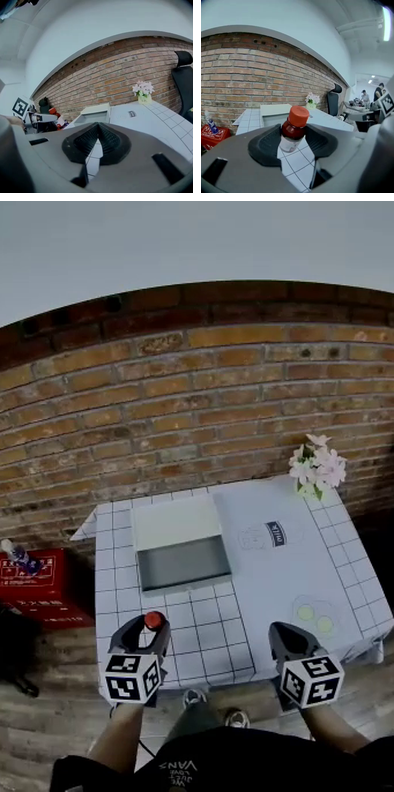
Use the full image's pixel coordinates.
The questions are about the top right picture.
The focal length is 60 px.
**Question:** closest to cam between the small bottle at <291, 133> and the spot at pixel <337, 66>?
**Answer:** small bottle at <291, 133>

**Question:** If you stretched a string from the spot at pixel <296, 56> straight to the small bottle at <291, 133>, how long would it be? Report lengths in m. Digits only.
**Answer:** 0.702

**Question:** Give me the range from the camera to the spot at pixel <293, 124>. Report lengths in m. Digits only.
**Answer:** 0.073

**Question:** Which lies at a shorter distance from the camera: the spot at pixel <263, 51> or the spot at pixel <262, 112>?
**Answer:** spot at pixel <262, 112>

